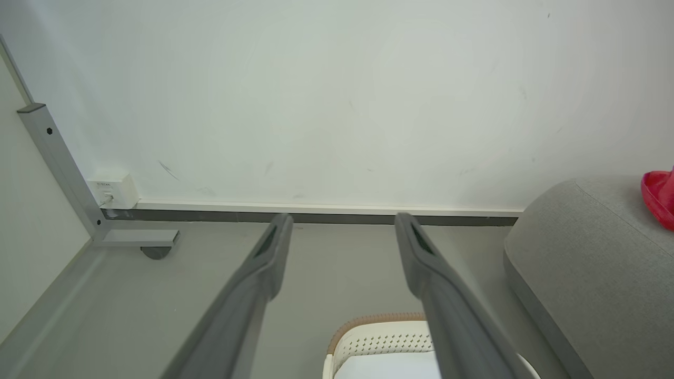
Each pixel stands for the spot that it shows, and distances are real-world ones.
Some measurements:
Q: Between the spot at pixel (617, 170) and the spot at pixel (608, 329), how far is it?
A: approx. 27.2 in
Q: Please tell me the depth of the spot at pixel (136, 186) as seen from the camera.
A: approx. 27.7 in
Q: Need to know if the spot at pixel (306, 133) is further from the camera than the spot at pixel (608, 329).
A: yes
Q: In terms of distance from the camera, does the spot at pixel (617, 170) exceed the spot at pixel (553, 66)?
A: yes
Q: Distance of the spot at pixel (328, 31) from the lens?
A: approx. 20.8 in
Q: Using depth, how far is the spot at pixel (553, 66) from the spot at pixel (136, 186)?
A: approx. 44.4 in
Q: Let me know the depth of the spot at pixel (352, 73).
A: approx. 22.9 in
